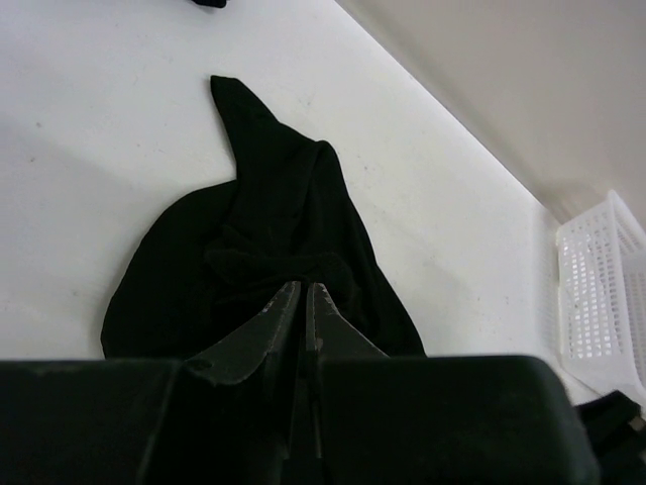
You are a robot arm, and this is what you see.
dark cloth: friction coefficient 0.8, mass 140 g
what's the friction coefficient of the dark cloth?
the dark cloth's friction coefficient is 0.8.
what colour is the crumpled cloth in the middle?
black
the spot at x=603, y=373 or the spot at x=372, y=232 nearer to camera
The spot at x=372, y=232
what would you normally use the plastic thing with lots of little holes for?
it's normally used for holding or storing things.
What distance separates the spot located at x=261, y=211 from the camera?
Approx. 0.320 m
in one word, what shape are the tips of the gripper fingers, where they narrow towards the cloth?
pointed
